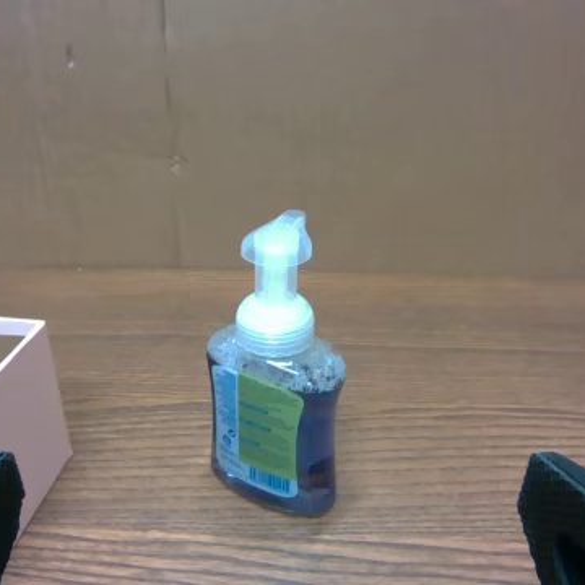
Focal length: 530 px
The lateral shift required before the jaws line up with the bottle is 0.006 m right.
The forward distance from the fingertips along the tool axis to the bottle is 0.163 m.
